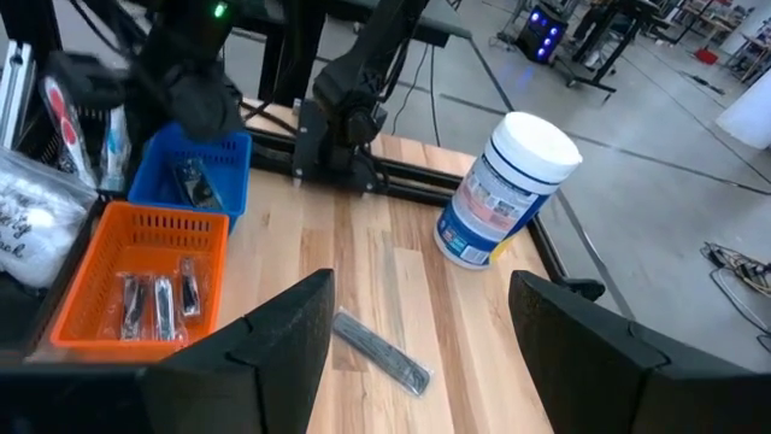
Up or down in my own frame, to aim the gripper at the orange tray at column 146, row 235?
Move the gripper down.
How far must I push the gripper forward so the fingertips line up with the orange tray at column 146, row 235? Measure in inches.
Roughly 11.3 inches.
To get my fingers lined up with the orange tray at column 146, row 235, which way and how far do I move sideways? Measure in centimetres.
I'd say 26.6 centimetres to the left.
